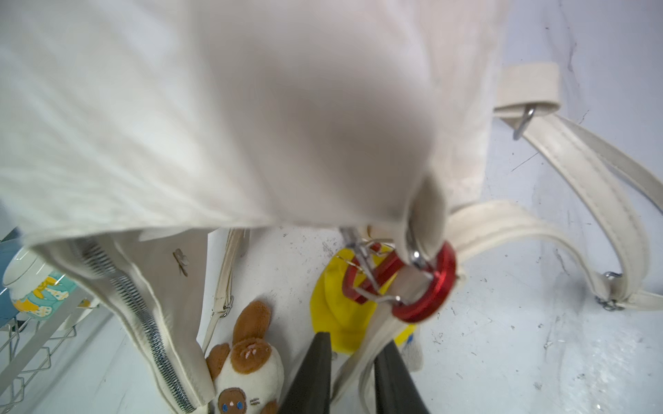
**If I'm looking through this camera, how far away is the spot at pixel <488, 316>?**
175 millimeters

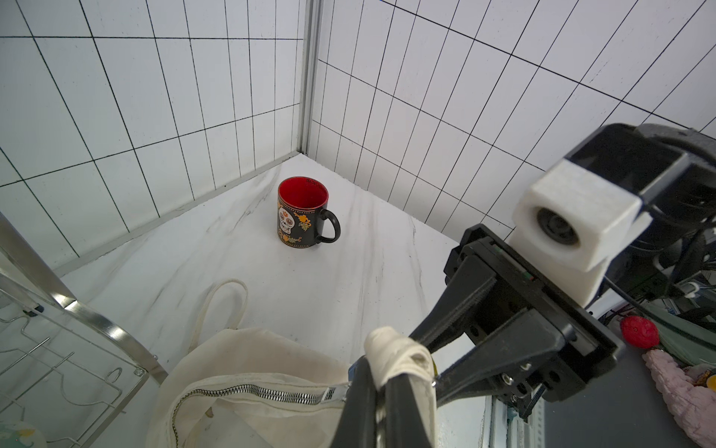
**If I'm looking through this camera, how far away is the spot at pixel <190, 217>?**
526 millimeters

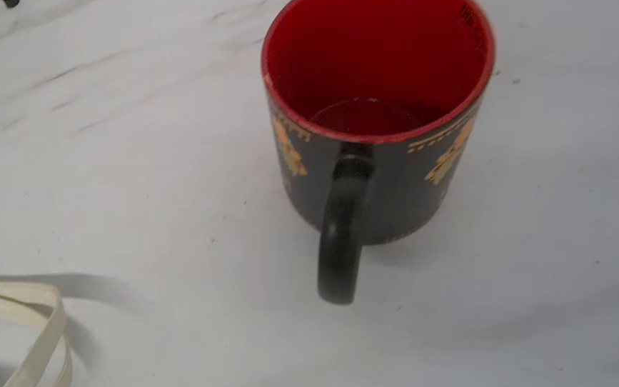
**If I'm looking through this camera, how far away is the spot at pixel <352, 360>?**
286 millimeters

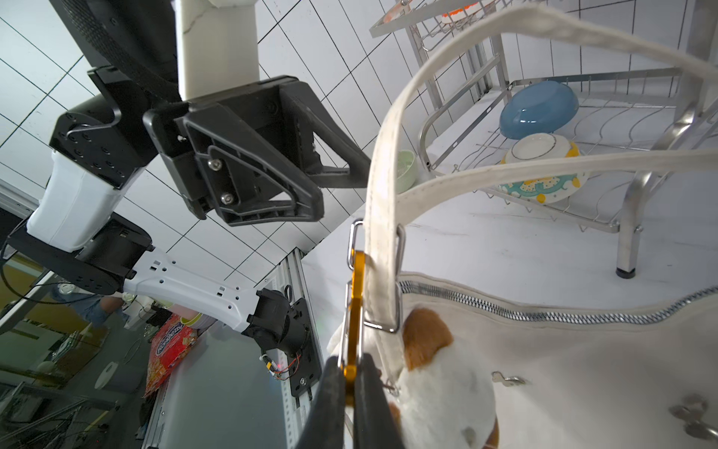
**If I'm looking through this camera, how far away is the spot at pixel <633, 31>?**
399 millimeters

